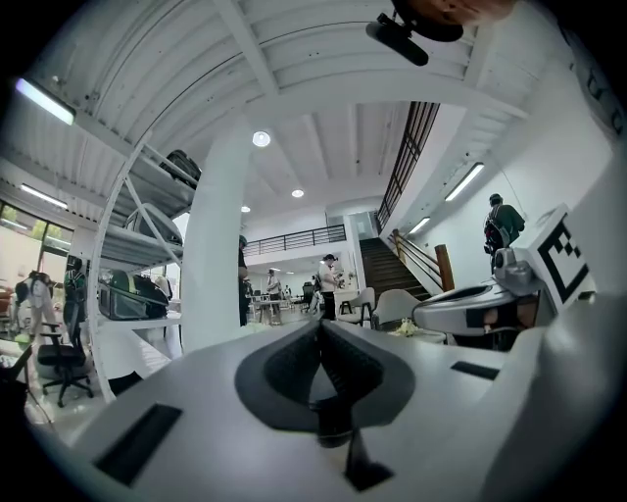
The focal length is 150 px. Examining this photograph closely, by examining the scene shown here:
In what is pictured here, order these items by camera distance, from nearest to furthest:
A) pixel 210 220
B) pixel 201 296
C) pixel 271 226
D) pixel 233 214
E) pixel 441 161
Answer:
1. pixel 201 296
2. pixel 210 220
3. pixel 233 214
4. pixel 441 161
5. pixel 271 226

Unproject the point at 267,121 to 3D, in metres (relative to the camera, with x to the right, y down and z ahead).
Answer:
(-0.473, -1.238, 1.122)

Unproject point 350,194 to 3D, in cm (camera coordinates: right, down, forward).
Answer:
(155.8, -259.7, 666.0)

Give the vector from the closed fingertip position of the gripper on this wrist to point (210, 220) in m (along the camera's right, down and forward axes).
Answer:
(-0.593, -0.215, 0.590)

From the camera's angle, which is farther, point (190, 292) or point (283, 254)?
point (283, 254)

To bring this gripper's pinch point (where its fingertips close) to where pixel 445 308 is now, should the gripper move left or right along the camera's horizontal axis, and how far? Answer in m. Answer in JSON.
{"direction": "right", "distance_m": 0.103}

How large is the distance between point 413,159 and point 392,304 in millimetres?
3046

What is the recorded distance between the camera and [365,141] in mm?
4747

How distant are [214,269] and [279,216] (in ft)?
22.498

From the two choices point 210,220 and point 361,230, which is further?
point 361,230

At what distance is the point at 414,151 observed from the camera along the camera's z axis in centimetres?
235.1

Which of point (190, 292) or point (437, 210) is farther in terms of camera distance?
point (437, 210)

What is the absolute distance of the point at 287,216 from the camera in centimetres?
712.7

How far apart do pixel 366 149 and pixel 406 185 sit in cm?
340.7

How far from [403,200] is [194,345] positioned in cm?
414.9

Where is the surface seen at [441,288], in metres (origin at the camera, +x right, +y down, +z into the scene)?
(2.221, 0.702, 2.153)

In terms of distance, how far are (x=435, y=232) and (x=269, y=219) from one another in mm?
6913

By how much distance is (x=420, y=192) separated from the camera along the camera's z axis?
2.479 metres

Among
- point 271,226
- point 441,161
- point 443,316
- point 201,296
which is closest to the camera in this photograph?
point 443,316

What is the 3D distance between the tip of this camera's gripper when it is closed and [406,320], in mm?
1135

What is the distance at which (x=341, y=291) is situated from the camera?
8.089ft

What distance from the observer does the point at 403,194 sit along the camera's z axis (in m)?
3.138

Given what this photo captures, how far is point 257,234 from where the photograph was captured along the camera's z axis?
694.4 centimetres

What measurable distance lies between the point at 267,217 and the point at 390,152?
6.375 meters

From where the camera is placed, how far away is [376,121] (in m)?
3.855

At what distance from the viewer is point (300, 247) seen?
259.70 inches

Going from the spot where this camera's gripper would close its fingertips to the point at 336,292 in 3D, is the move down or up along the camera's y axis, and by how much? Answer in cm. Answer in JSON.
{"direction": "down", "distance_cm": 68.7}
